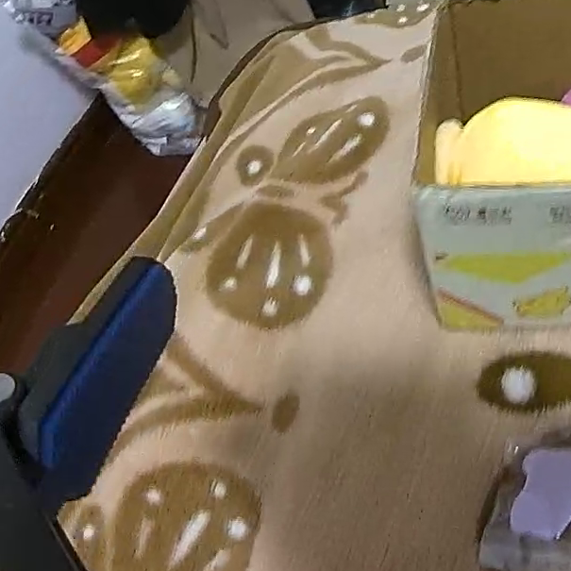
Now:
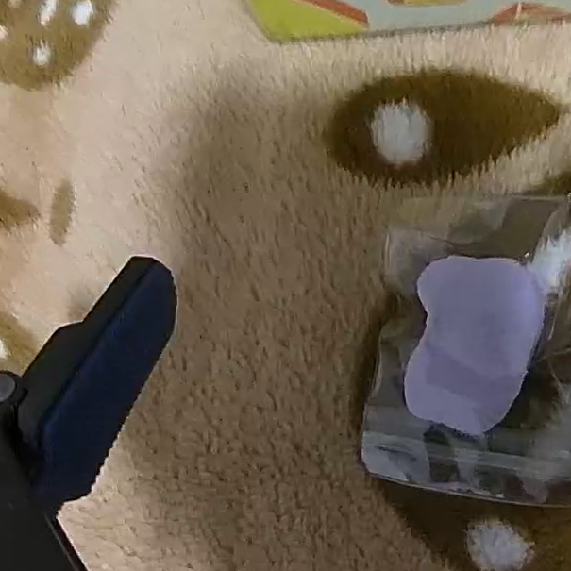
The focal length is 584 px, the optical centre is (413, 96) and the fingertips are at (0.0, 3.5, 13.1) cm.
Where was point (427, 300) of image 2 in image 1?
[527, 471]
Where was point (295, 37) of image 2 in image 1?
[461, 327]
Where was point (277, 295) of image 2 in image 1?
[438, 468]
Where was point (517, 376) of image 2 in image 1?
out of view
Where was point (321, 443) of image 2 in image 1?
[455, 548]
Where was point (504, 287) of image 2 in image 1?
[569, 466]
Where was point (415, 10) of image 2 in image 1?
[531, 319]
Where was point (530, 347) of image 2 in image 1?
out of view
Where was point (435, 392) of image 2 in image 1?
[527, 518]
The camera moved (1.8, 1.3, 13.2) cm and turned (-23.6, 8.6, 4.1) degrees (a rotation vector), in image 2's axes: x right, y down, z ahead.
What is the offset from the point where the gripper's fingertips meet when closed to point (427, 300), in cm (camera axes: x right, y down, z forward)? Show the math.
Same point in image 1: (527, 471)
Lens distortion: too large to triangulate
Depth ≈ 13.1 cm
Right of the camera ≈ 0.3 cm
Down from the camera ≈ 4.8 cm
Offset = (right, down, depth) - fingertips = (0.3, 4.8, 13.1) - (0.0, 3.5, 13.1) = (0.3, 1.3, 0.0) cm
Would closing now pinch that exact spot? maybe
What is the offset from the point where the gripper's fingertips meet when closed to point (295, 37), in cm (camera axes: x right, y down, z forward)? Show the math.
Same point in image 1: (461, 327)
Lens distortion: too large to triangulate
Depth ≈ 16.6 cm
Right of the camera = (x - centre x) × depth / focal length = (295 - 413) × 16.6 / 584 = -3.4 cm
Down from the camera = (y - centre y) × depth / focal length = (37 - 96) × 16.6 / 584 = -1.7 cm
Offset = (right, down, depth) - fingertips = (-3.4, -1.7, 16.6) - (0.0, 3.5, 13.1) = (-3.4, -5.2, 3.5) cm
Would closing now pinch that exact spot? no
